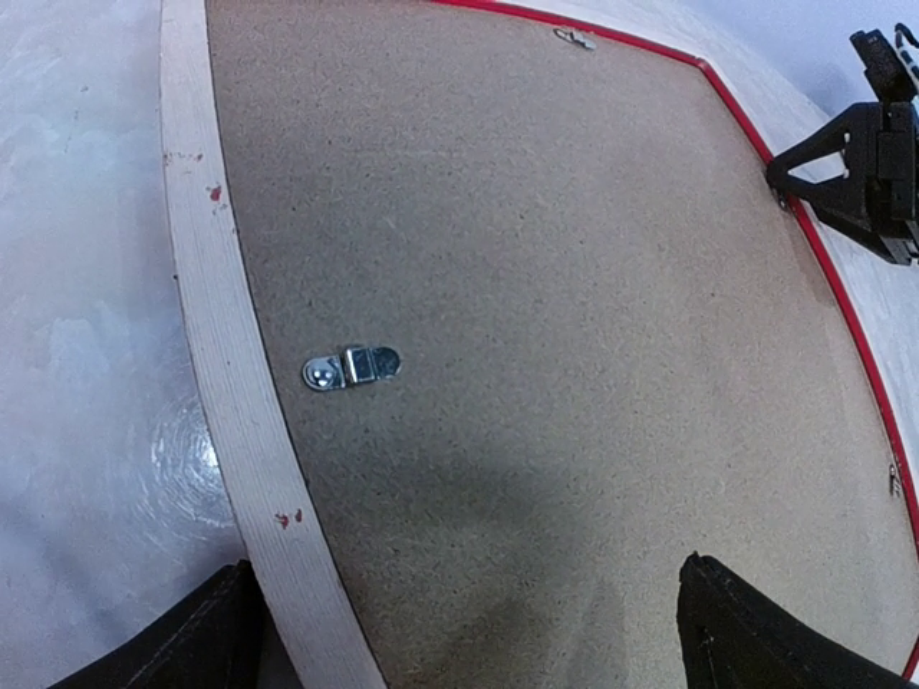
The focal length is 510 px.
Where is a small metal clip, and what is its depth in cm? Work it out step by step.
Position in the image: (359, 365)
Opposite edges: (303, 377), (398, 356)
Size in the image = √((398 − 303)² + (377 − 356)²) = 97 px
Real size ≈ 2.4 cm
Distance = focal length × real size ÷ size in the image = 510 × 2.4 ÷ 97 = 12.6 cm
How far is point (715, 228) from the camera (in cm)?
21.1
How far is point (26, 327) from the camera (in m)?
0.091
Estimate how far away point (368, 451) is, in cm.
11.5
